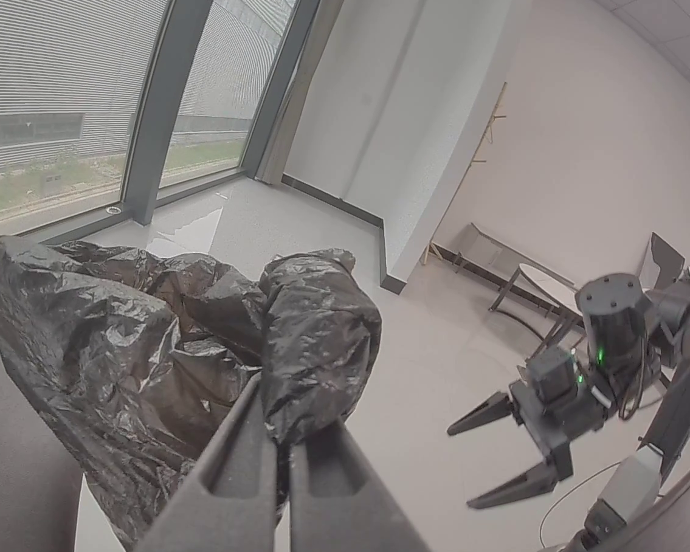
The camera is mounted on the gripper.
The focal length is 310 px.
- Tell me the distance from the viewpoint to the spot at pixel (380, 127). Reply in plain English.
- Somewhere near 2.66 m.
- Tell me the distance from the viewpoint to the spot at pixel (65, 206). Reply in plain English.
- Somewhere near 0.93 m.
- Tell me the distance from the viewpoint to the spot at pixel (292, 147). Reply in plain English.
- Somewhere near 2.80 m.
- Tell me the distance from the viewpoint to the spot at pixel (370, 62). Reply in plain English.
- Somewhere near 2.41 m.
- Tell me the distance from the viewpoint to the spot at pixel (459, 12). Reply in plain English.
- Somewhere near 2.11 m.
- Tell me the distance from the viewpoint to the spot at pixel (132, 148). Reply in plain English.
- Somewhere near 1.13 m.
